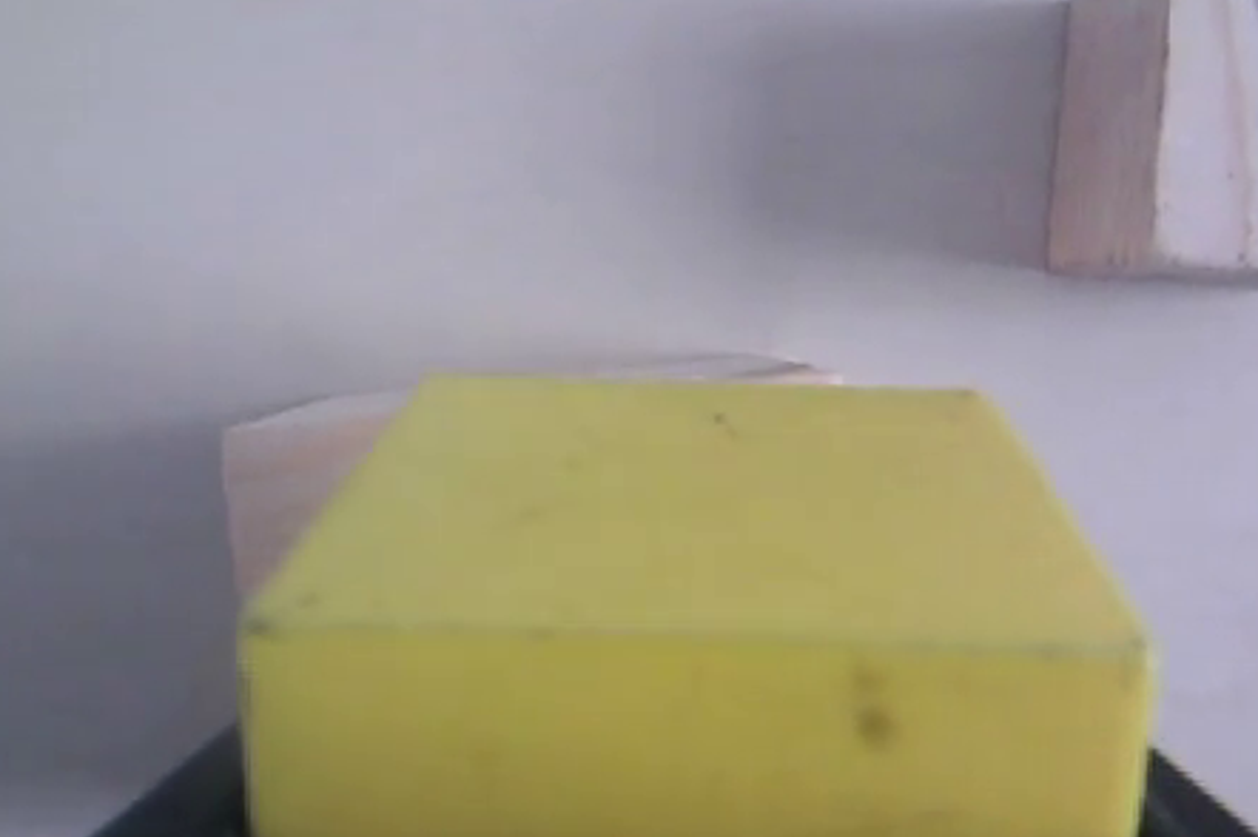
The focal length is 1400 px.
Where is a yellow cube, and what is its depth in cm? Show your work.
Position in the image: (701, 718)
Endpoints: (251, 780), (1142, 780)
Size in the image = 1142 − 251 = 891 px
Actual size ≈ 5.2 cm
Distance from the camera = focal length × actual size / size in the image = 1400 × 5.2 / 891 = 8.2 cm
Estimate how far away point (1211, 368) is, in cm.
26.9
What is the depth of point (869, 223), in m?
0.261
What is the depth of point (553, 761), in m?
0.080
